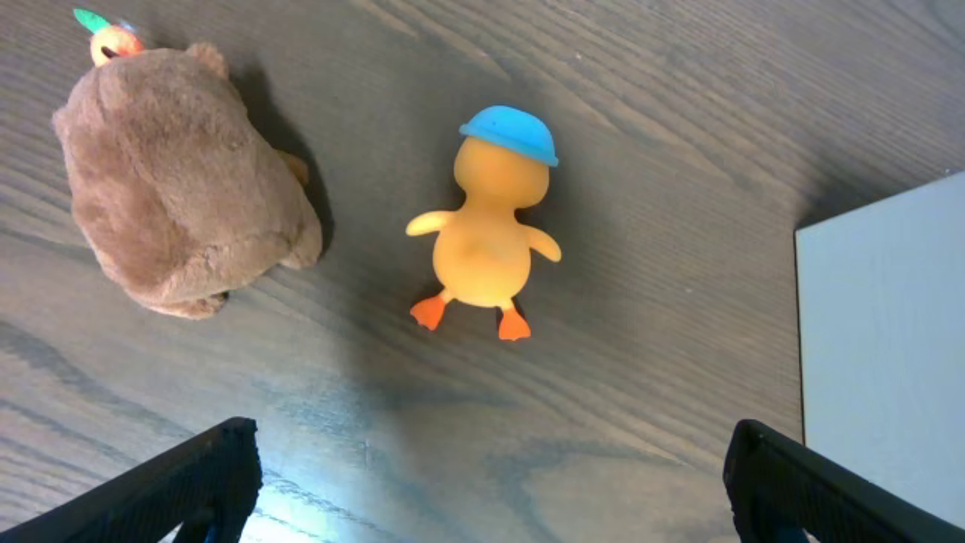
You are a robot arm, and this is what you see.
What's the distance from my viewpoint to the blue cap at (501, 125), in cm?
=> About 24 centimeters
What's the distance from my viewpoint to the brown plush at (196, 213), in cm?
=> About 18 centimeters
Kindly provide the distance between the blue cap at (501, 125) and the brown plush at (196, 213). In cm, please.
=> About 14 centimeters
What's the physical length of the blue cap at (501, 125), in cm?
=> About 4 centimeters
